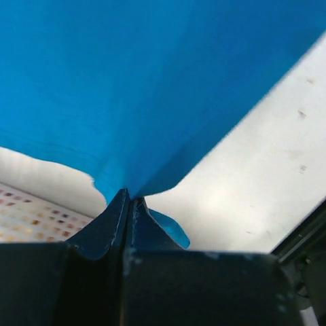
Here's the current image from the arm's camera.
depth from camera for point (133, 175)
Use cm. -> 25 cm
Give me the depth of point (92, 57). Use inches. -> 8 in
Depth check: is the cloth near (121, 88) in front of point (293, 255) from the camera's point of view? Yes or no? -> Yes
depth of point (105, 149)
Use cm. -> 24 cm
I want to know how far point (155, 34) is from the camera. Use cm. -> 18 cm
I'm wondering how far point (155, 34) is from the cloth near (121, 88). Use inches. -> 2 in
